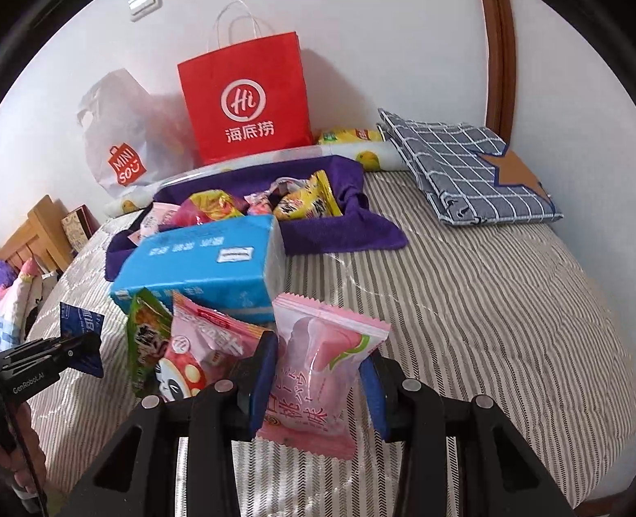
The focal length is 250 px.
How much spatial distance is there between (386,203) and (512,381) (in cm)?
26.8

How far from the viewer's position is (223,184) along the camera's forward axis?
0.406m

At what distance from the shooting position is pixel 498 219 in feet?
0.850

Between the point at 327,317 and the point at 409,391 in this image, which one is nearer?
the point at 409,391

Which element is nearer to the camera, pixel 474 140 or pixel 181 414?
pixel 181 414

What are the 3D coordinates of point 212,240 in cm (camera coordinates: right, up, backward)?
(-8.7, 1.5, -19.3)

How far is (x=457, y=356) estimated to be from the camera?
0.511 ft

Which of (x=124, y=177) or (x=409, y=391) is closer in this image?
(x=409, y=391)

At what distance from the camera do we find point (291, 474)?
107 mm

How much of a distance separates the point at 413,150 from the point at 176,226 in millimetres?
329

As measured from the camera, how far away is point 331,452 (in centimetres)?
9.1

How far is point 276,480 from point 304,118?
48.5cm

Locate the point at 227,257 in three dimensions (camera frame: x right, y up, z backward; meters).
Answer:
(-0.066, 0.001, -0.175)

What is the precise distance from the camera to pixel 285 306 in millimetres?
105

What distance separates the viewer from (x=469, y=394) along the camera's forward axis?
0.430 ft

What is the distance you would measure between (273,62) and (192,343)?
0.431m

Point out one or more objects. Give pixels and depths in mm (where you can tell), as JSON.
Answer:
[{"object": "pink peach-print snack packet", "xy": [317, 350], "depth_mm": 99}, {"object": "wooden headboard", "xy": [36, 232]}, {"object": "folded checked cloth", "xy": [463, 166], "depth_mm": 339}]

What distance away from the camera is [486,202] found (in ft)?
0.885
